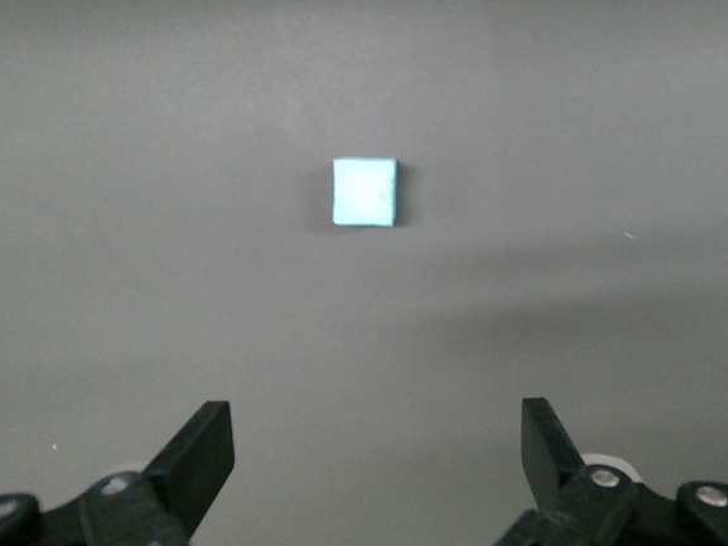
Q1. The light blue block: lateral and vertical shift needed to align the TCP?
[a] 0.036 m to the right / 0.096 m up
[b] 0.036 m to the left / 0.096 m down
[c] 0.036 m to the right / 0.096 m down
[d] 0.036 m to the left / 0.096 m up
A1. [d]

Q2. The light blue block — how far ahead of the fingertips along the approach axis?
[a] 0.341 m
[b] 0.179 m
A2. [a]

